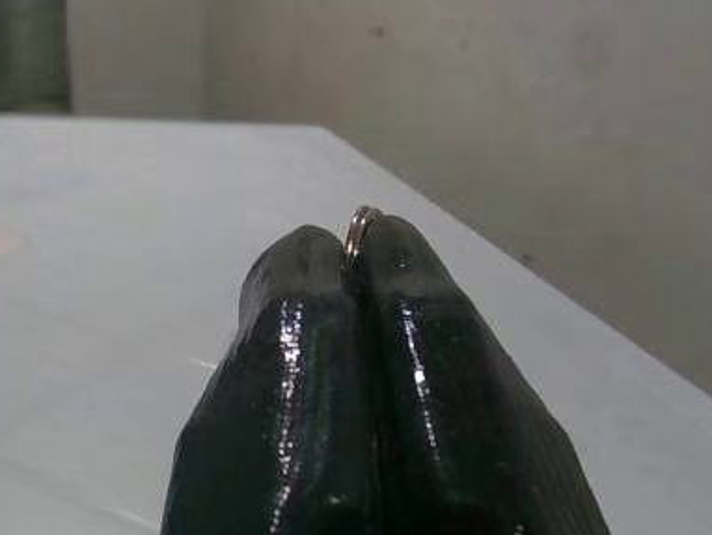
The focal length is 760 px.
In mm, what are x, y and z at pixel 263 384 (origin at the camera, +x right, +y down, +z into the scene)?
(-8, 10, 66)

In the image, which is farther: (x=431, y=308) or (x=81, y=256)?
(x=81, y=256)

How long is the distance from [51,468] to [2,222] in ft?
0.954

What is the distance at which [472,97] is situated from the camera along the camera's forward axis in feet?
2.827

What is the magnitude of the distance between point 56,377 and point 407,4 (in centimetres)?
72.4

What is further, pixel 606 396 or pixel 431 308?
pixel 606 396

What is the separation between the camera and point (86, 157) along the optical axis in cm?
79.2

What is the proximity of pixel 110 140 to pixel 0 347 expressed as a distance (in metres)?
0.495

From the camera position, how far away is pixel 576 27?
0.745m

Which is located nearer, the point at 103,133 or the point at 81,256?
the point at 81,256

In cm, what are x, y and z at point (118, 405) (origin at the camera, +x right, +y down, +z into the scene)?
(-11.4, 6.6, 35.8)

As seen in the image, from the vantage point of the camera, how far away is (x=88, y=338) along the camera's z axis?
0.409 meters

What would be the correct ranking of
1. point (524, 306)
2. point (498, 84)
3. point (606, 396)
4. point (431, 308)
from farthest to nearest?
point (498, 84)
point (524, 306)
point (606, 396)
point (431, 308)

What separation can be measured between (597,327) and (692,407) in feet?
0.298

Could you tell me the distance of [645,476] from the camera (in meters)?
0.368

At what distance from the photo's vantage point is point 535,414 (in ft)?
0.227

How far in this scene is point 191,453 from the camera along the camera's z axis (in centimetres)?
6.3

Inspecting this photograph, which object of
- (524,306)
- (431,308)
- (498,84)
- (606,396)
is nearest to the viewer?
(431,308)

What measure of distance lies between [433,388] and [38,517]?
0.872ft

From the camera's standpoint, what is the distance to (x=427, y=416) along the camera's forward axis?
0.066 meters

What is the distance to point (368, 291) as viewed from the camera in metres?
0.082

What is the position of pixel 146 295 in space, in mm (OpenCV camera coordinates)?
(-131, 17, 464)
